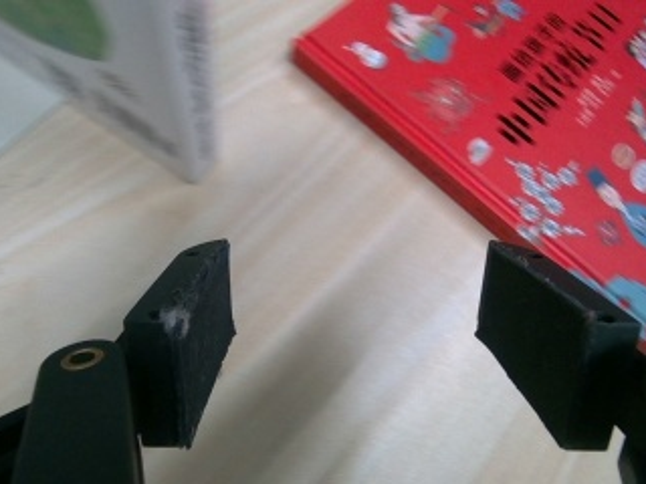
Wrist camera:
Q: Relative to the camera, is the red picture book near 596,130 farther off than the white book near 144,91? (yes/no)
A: yes
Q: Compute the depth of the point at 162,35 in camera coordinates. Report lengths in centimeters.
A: The point at 162,35 sits about 9.3 cm away.
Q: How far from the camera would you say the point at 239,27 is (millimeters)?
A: Looks like 185 mm.
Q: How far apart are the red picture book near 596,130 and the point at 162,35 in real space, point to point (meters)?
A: Around 0.182 m, point to point.
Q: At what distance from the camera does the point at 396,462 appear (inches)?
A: Around 5.6 in.
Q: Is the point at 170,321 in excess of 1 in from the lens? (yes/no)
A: yes
